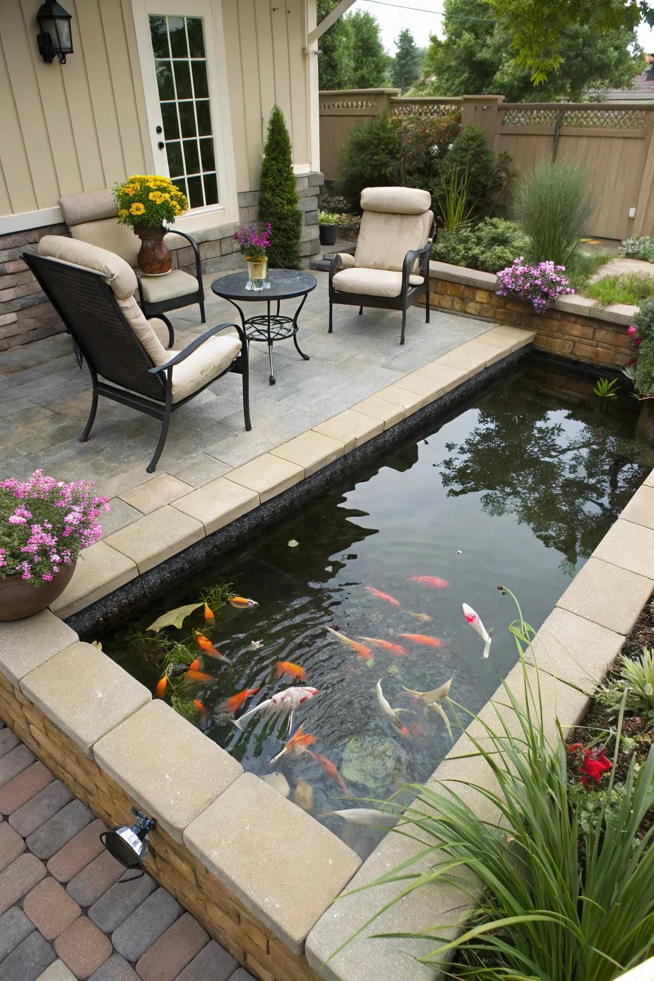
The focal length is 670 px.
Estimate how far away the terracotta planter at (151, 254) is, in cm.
503.9
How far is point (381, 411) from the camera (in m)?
4.137
